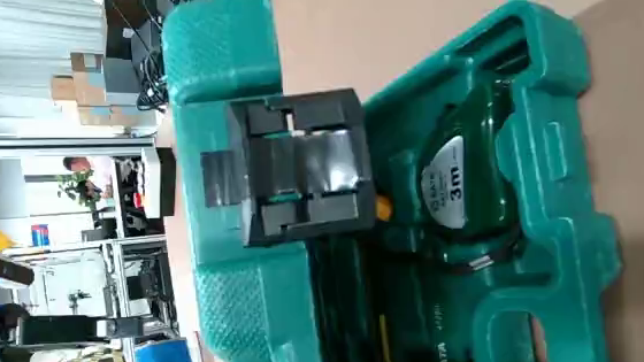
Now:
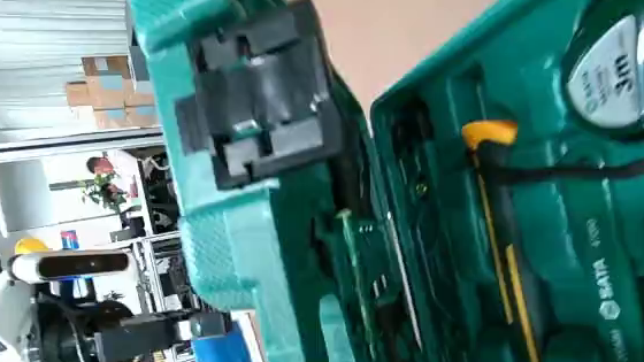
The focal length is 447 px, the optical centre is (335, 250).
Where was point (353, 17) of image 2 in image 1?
[288, 69]
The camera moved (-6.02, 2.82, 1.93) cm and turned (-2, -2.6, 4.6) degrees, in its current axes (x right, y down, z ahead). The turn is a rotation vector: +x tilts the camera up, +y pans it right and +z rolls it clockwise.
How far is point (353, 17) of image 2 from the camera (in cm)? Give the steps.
Match in image 1: (288, 69)
Lens distortion: small
With the camera's turn undone = (288, 69) rotated by (2, 2.6, -4.6) degrees = (293, 55)
Shift in x = 293 - 353 = -60 px
Pixels from centre = 293 - 335 = -42 px
Depth = (focal length × move right - pixels from centre × move ahead) / shift = (447 × (-6.02) - (-42) × 1.93) / (-60) = (-2690.94 - (-81.06)) / (-60) = -2609.88 / (-60) = 43.5 cm
